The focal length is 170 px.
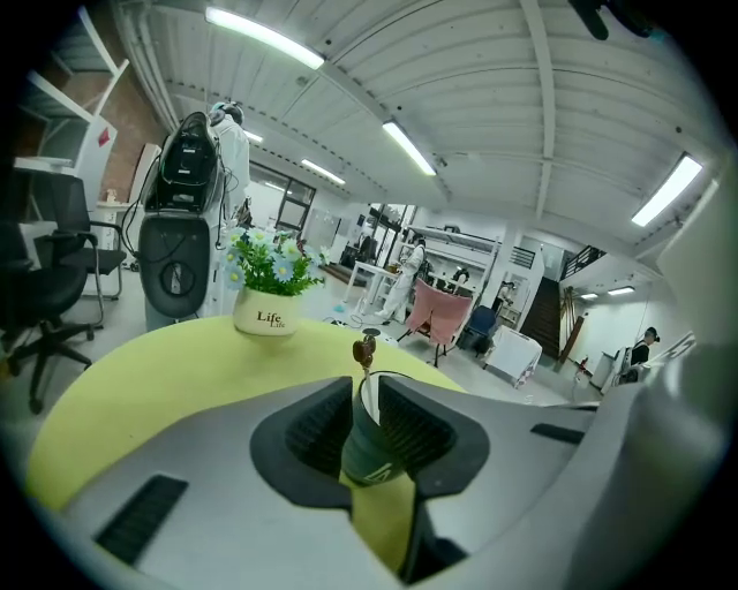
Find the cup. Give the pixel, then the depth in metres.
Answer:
[371,444], 0.105 metres

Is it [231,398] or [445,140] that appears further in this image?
[445,140]

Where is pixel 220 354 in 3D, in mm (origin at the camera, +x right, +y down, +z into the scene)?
(-207, 87, 198)

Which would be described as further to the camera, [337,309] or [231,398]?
[337,309]

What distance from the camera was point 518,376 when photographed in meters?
1.894

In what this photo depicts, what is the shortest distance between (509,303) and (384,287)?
3.498m

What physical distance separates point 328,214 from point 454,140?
11.655 ft

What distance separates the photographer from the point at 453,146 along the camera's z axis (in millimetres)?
2047

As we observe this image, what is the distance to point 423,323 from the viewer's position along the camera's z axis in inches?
75.54

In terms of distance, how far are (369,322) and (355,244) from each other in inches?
112.11

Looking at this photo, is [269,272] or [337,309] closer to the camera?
[269,272]

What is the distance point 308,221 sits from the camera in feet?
14.367

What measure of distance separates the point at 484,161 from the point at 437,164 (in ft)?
2.502

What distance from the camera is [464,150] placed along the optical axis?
2.014 meters

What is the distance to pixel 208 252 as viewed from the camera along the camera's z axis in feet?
1.994

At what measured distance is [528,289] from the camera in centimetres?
368.8

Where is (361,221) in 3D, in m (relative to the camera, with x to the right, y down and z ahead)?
(-0.166, -2.053, 4.773)

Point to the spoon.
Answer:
(367,347)

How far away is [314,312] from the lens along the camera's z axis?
7.510 feet
